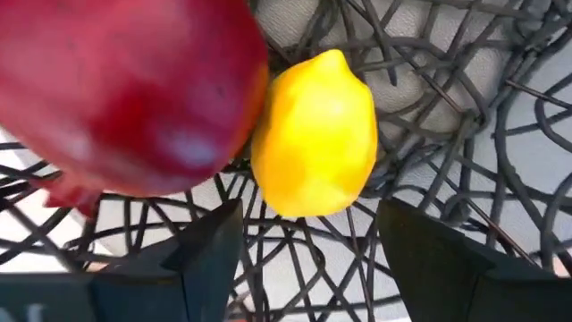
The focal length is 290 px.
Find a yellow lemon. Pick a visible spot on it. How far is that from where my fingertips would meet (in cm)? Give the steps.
Where the fingertips would meet: at (314, 208), depth ≈ 10.9 cm
Yellow lemon: at (312, 134), depth ≈ 10.3 cm
Forward = object depth − fingertip depth = 10.3 − 10.9 = -0.6 cm
Right of the fingertips ≈ -0.1 cm
Down from the fingertips ≈ -2.7 cm
Straight-line distance = √(forward² + right² + down²) = √((-0.6)² + (-0.1)² + (-2.7)²) = 2.8 cm
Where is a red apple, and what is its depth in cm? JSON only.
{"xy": [134, 89], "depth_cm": 7.1}
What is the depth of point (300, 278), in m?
0.196
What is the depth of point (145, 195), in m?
0.091
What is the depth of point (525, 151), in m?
0.155
